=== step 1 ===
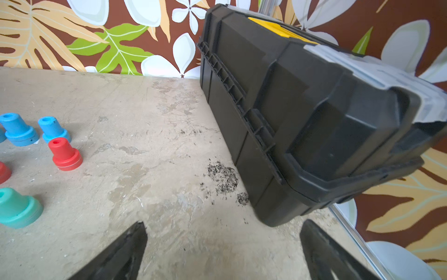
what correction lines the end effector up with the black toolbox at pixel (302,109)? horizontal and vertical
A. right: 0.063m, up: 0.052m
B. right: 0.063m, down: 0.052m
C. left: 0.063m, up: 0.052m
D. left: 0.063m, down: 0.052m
A
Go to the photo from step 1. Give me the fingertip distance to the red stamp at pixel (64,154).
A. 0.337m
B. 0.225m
B
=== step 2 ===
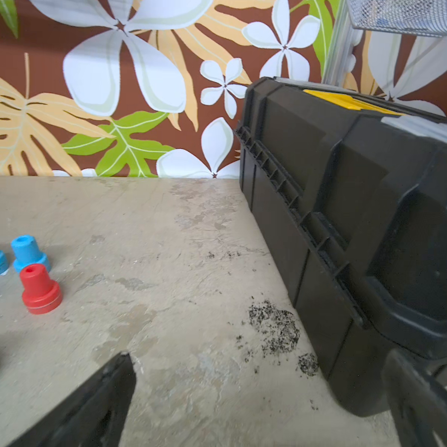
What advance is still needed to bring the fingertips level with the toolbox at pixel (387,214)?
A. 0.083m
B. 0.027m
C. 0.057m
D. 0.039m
C
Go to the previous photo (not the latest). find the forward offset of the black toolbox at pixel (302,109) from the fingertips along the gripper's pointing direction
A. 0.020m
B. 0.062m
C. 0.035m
B
